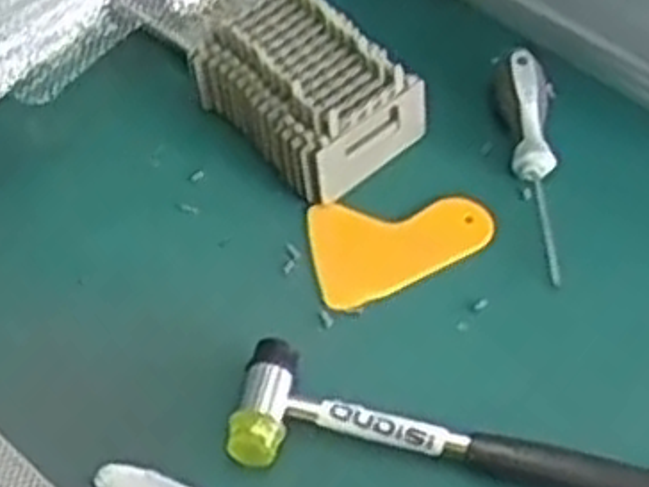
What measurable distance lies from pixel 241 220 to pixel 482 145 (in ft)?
0.50

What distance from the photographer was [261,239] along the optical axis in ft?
2.16

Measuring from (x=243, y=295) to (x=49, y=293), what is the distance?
0.11m

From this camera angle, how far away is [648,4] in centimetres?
68.2

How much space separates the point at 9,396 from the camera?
24.01 inches

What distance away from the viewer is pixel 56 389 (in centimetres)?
61.3

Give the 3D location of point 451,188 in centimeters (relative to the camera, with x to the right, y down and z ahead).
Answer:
(7.6, -3.3, 71.6)

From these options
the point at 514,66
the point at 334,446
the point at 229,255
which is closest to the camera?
the point at 334,446

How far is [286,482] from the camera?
578 mm

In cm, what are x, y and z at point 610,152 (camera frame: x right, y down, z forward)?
(17.4, -5.5, 73.9)

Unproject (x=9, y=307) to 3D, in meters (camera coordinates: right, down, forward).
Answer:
(-0.171, 0.035, 0.634)

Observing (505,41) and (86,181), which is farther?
(505,41)

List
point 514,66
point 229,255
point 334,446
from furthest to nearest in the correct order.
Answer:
1. point 514,66
2. point 229,255
3. point 334,446

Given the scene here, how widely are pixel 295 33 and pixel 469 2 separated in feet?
0.47

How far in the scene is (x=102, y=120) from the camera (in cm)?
70.1

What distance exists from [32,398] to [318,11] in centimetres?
27.8

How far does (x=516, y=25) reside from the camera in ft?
2.51

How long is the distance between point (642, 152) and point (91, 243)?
0.33 meters

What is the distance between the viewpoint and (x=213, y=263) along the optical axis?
2.124 feet

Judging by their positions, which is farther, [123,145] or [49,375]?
[123,145]

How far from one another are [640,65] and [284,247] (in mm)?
244

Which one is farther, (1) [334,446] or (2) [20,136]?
(2) [20,136]

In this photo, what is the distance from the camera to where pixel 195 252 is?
0.65 metres
